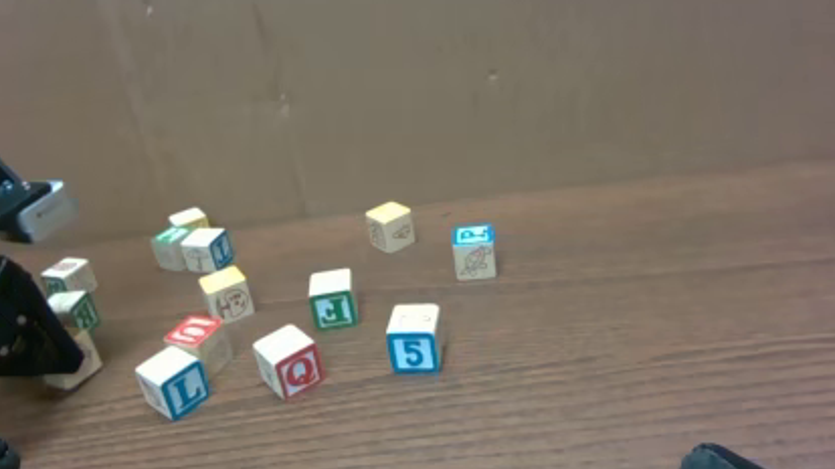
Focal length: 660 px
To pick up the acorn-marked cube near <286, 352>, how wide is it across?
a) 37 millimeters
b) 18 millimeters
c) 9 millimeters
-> a
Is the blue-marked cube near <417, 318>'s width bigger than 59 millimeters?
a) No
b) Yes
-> a
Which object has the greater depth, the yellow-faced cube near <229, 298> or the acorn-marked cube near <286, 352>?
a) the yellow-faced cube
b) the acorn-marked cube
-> a
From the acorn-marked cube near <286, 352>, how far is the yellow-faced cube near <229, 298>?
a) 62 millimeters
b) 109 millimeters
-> b
